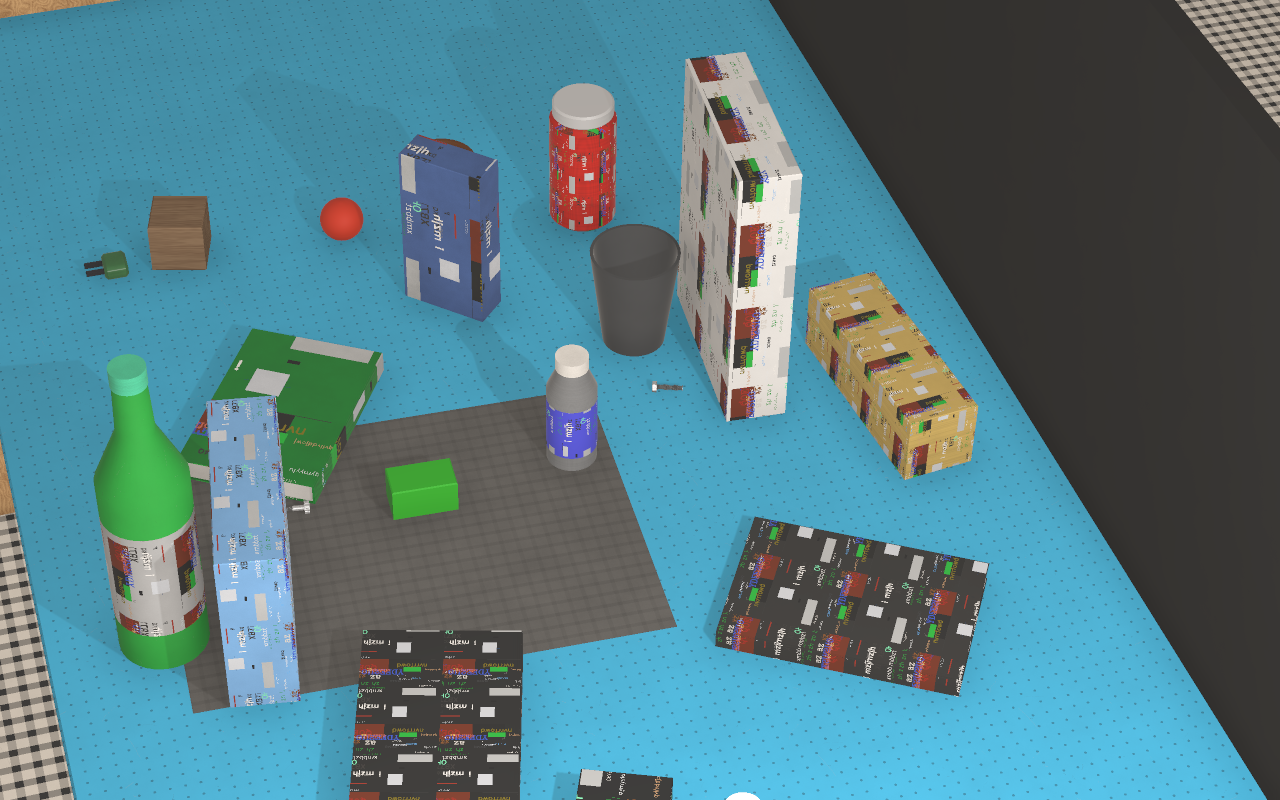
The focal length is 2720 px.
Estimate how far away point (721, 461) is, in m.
2.468
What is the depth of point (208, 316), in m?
2.607
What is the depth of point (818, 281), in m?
2.664
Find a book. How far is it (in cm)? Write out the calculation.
Position in the image: (854, 606)
Opposite edges: (733, 580), (974, 630)
Apparent span = sqrt((974 - 733)**2 + (630 - 580)**2) = 246 px
True span ~ 20.9 cm
Distance from the camera = focal length * true span / apparent span = 2720 * 20.9 / 246 = 231.1 cm
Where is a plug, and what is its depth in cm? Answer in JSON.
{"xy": [110, 266], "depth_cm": 263.6}
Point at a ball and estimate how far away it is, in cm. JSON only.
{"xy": [341, 219], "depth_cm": 266.8}
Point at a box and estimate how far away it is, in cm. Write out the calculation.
Position in the image: (737, 234)
Opposite edges: (732, 420), (745, 54)
Apparent span = sqrt((745 - 732)**2 + (420 - 54)**2) = 366 px
True span ~ 33.4 cm
Distance from the camera = focal length * true span / apparent span = 2720 * 33.4 / 366 = 248.2 cm
